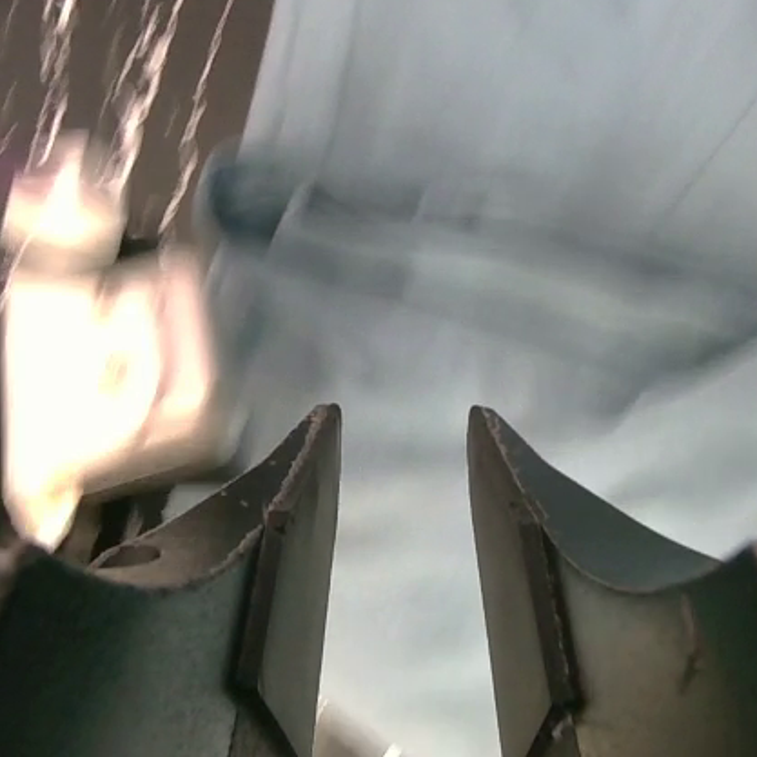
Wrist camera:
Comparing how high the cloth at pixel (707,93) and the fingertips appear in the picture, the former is higher.
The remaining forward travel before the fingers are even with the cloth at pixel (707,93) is 110mm.
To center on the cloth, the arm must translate right.
